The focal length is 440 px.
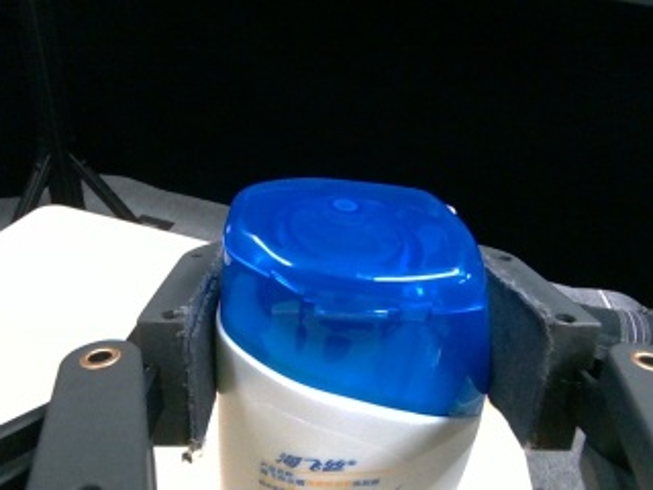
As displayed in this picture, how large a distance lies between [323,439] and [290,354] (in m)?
0.016

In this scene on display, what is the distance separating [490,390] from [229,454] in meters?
0.054

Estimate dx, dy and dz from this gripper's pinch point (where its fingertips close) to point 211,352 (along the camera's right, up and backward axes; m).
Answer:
(-0.026, -0.013, 0.030)

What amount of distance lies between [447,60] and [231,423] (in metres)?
1.299

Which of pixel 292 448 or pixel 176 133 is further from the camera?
pixel 176 133

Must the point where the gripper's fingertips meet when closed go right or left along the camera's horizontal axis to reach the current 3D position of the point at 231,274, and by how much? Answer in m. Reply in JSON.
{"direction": "left", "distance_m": 0.021}

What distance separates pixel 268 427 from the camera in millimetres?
77

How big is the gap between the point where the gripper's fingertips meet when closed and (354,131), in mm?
1301

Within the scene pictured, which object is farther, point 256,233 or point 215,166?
point 215,166

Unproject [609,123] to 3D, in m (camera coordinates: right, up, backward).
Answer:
(0.760, 0.328, -1.222)

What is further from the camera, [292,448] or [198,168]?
[198,168]

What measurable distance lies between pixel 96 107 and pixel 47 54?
0.971 ft

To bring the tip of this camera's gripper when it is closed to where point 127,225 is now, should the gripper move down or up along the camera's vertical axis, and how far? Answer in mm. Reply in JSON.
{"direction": "up", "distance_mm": 32}

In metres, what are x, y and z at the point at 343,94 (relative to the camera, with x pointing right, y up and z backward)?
(0.050, 0.445, -1.317)

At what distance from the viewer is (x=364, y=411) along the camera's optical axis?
73mm

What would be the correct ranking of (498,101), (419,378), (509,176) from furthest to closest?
1. (509,176)
2. (498,101)
3. (419,378)

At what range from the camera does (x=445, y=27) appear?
3.864ft

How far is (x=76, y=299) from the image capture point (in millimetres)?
440

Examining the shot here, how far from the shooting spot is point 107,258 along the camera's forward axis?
0.498 metres

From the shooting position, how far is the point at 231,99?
1.402 metres

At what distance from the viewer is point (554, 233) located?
141.1 centimetres

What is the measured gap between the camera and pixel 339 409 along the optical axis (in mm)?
73

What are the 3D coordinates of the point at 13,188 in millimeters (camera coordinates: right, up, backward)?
(-1060, 190, -1440)

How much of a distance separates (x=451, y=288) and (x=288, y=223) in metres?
0.031

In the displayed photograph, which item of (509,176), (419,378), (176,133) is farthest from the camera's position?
(176,133)

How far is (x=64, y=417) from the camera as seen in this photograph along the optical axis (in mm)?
54

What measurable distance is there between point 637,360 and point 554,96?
1.340 metres
